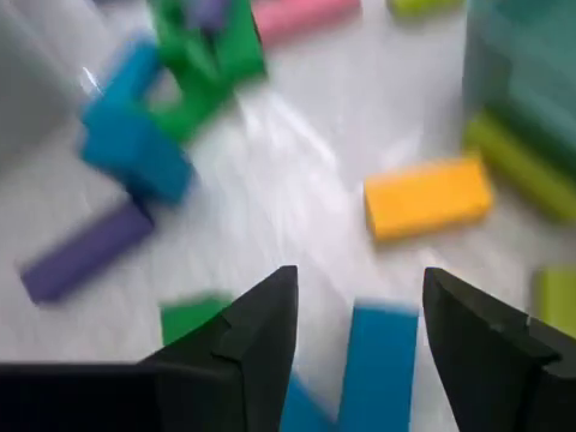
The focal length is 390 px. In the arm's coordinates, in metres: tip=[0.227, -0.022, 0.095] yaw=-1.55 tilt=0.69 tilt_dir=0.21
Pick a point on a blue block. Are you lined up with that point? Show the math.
Blue block: pixel (377, 359)
Spot straight below the gripper: (375, 307)
Offset right in the image ≈ 0.001 m
Offset up in the image ≈ -0.023 m
Image right, in the arm's axes = (cos(yaw), sin(yaw)) = (cos(-1.55), sin(-1.55)) = (0.021, -1.000)
Image up, in the arm's axes = (-sin(yaw), cos(yaw)) = (1.000, 0.021)
Move = offset right × image right + offset up × image up = 0.001 × (0.021, -1.000) + (-0.023) × (1.000, 0.021) = (-0.023, -0.001) m
Goal = tip + move = (0.227, -0.022) + (-0.023, -0.001) = (0.204, -0.023) m
Length of the move = √((-0.023)² + (-0.001)²) = 0.023 m
Lined up (within 0.02 m)? 0.023 ≥ 0.02, so no
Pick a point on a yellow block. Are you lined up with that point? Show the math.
Yellow block: pixel (431, 197)
Spot straight below the gripper: (375, 307)
Offset right in the image ≈ 0.030 m
Offset up in the image ≈ 0.052 m
Image right, in the arm's axes = (cos(yaw), sin(yaw)) = (cos(-1.55), sin(-1.55)) = (0.021, -1.000)
Image up, in the arm's axes = (-sin(yaw), cos(yaw)) = (1.000, 0.021)
Move = offset right × image right + offset up × image up = 0.030 × (0.021, -1.000) + 0.052 × (1.000, 0.021) = (0.053, -0.029) m
Goal = tip + move = (0.227, -0.022) + (0.053, -0.029) = (0.280, -0.051) m
Length of the move = √(0.053² + (-0.029)²) = 0.060 m
Lined up (within 0.02 m)? 0.060 ≥ 0.02, so no
